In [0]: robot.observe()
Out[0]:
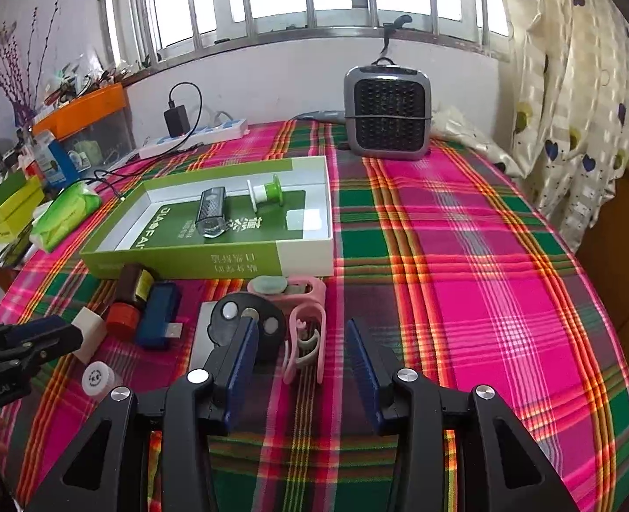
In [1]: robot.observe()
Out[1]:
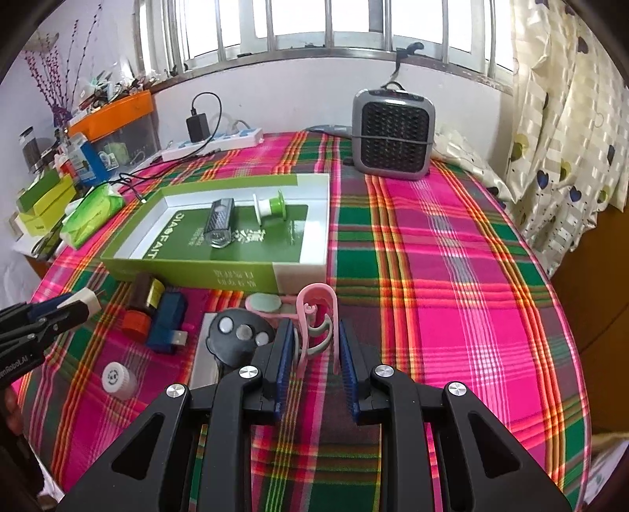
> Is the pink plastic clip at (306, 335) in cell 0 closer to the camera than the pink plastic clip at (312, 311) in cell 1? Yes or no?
No
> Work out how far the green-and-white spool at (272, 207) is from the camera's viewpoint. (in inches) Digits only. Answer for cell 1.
9.6
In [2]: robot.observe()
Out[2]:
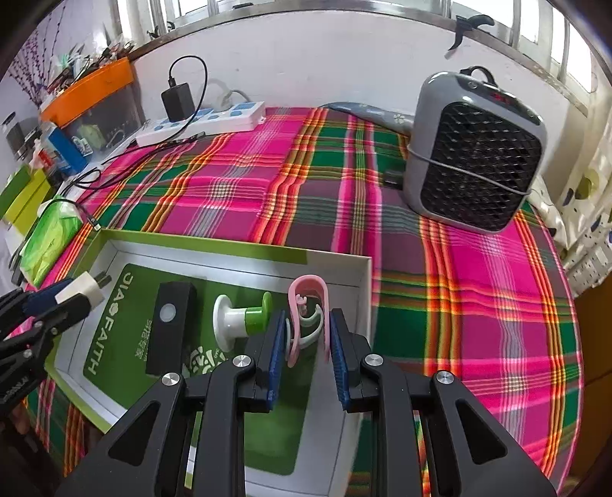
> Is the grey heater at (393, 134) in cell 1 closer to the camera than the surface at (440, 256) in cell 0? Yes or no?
No
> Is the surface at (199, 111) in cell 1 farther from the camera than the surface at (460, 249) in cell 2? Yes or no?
Yes
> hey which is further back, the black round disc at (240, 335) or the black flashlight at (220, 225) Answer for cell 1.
black flashlight
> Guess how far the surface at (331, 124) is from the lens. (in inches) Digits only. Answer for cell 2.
12.4
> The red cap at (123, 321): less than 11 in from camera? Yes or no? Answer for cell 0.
Yes
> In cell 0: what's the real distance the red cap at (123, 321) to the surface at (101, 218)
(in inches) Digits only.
10.8
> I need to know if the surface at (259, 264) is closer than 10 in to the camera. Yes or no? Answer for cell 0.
Yes
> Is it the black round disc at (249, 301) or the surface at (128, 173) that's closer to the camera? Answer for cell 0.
black round disc at (249, 301)
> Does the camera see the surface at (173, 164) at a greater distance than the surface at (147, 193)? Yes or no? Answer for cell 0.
Yes
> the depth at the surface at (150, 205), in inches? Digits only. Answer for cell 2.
8.7
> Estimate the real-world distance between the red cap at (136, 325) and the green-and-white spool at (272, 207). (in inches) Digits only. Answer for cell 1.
6.8
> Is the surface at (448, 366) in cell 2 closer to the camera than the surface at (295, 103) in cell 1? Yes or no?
Yes
